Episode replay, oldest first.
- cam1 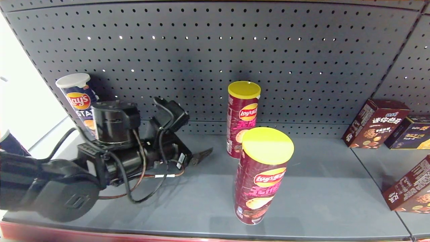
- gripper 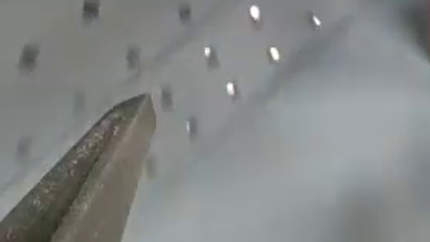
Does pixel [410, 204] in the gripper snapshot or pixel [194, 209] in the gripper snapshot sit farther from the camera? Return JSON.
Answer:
{"result": "pixel [194, 209] in the gripper snapshot"}
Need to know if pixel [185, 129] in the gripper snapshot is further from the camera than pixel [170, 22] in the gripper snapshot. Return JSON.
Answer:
{"result": true}
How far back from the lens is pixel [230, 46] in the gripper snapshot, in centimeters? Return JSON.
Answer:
{"result_cm": 21.8}
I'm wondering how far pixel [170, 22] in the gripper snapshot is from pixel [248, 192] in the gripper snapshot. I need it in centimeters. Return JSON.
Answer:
{"result_cm": 7.8}
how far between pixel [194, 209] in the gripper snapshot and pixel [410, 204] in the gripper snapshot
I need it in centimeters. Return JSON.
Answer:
{"result_cm": 9.3}
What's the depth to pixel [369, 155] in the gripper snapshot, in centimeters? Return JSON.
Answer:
{"result_cm": 20.7}
